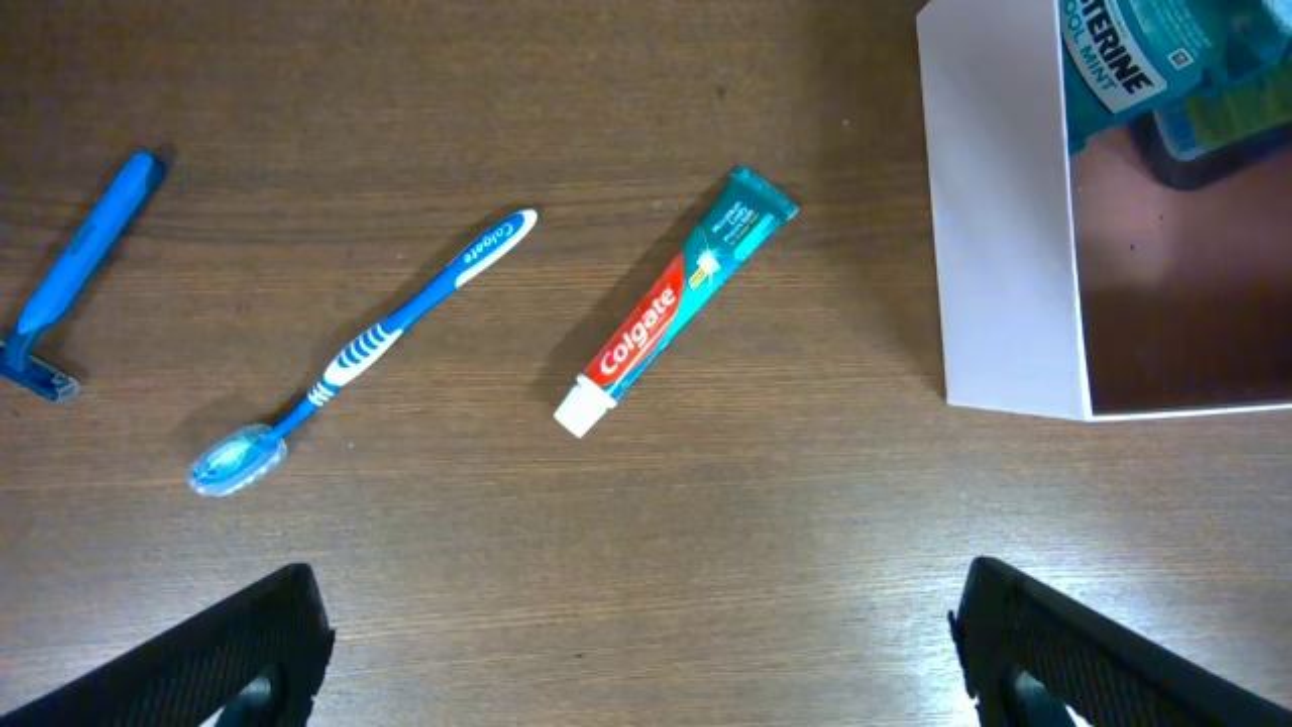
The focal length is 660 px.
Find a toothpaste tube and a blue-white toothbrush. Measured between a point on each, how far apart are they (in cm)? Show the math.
Toothpaste tube: at (751, 211), depth: about 29.9 cm
Blue-white toothbrush: at (249, 453), depth: about 28.1 cm
Difference in the image plane: about 24.5 cm
Depth difference = 29.9 - 28.1 = 1.8 cm
Distance = sqrt(difference in the image plane^2 + depth difference^2) = sqrt(24.5^2 + 1.8^2) = 24.6 cm
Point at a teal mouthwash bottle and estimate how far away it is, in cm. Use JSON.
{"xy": [1155, 51], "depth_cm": 21.3}
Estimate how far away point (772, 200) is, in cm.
30.2
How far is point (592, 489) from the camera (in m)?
0.305
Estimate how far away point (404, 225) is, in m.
0.298
